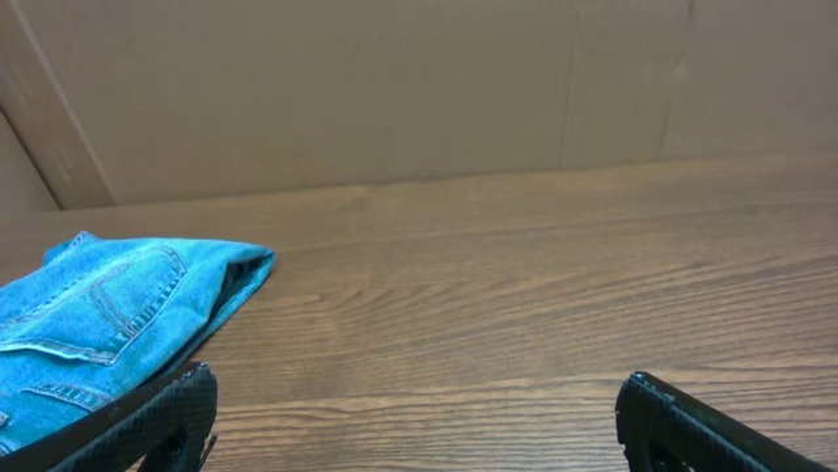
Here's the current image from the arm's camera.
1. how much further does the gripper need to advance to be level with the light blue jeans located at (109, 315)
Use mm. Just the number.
192
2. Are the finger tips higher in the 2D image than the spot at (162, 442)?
yes
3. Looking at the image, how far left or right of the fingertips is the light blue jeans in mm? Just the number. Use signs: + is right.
-238
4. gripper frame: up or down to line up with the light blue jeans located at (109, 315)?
down
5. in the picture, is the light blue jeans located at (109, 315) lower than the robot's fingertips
no
